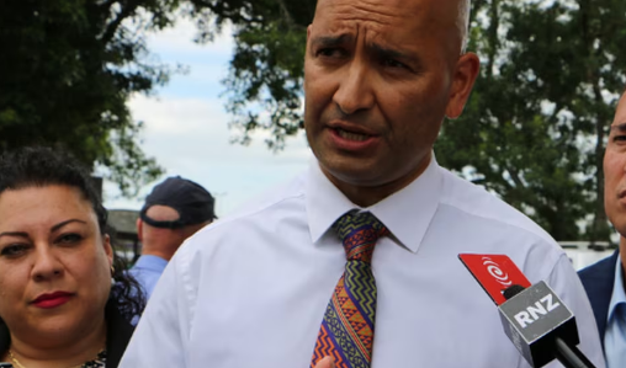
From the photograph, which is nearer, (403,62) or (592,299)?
(403,62)

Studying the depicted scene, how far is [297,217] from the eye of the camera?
7.21 feet

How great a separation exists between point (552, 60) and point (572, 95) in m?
0.73

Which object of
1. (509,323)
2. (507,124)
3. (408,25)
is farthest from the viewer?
(507,124)

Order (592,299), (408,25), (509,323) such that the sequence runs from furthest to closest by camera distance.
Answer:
(592,299) → (408,25) → (509,323)

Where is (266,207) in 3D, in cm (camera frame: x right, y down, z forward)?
(-10, 5, 224)

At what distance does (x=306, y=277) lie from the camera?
209cm

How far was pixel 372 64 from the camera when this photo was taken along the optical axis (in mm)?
2081

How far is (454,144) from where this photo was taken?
17.2 meters

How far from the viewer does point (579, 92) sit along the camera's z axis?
18.1m

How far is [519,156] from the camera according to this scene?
16894 millimetres

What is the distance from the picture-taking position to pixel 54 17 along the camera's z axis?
1449 cm

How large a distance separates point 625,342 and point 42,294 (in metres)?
1.76

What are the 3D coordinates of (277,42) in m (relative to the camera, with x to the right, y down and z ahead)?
(-0.52, -2.12, 14.86)

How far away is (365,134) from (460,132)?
51.5ft

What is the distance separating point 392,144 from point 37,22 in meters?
13.3

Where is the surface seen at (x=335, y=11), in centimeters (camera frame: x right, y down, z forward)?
(5, -37, 211)

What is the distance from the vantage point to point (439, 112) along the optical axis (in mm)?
2168

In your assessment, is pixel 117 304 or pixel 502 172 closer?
pixel 117 304

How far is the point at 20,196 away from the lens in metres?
3.20

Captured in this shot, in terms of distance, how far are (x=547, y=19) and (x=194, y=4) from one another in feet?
20.9

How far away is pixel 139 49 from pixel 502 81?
658cm

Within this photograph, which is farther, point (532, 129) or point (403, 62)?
point (532, 129)
